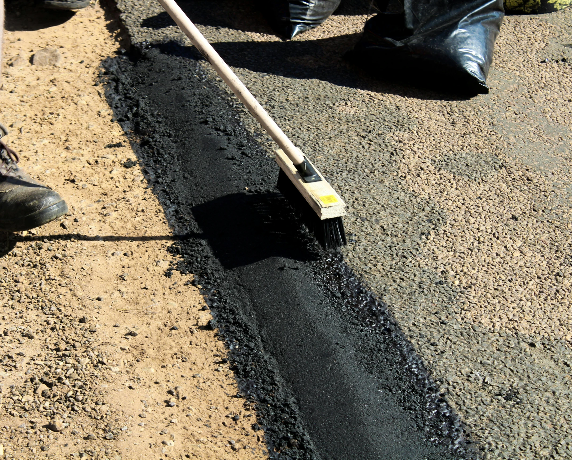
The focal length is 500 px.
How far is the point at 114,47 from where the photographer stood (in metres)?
3.44

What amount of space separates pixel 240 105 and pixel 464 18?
1518 millimetres

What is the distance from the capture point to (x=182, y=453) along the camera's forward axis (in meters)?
1.61

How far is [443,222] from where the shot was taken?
240cm

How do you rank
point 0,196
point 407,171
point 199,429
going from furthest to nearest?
point 407,171 > point 0,196 > point 199,429

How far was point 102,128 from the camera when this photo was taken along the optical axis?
9.40 feet

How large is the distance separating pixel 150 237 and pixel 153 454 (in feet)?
3.28

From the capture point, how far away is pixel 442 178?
8.70 feet

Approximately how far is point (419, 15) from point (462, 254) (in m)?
1.68

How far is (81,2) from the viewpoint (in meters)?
3.53

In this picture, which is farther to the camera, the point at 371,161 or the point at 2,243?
the point at 371,161

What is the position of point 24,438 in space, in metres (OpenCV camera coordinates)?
(-0.84, 0.67, 1.61)

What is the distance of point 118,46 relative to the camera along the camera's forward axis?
11.3ft

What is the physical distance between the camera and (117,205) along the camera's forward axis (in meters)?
2.45

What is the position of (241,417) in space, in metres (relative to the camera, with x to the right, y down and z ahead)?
(-0.15, 0.64, 1.72)

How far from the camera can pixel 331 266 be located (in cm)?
220

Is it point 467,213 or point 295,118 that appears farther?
point 295,118

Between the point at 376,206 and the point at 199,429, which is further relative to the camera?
the point at 376,206

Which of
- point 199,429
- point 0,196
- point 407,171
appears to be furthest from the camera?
point 407,171

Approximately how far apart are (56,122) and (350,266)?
1.89m

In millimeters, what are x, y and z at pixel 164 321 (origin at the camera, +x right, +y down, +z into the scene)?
(-479, 361, 1982)

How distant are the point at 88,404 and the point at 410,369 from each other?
3.73ft

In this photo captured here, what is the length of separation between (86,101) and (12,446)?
2079mm
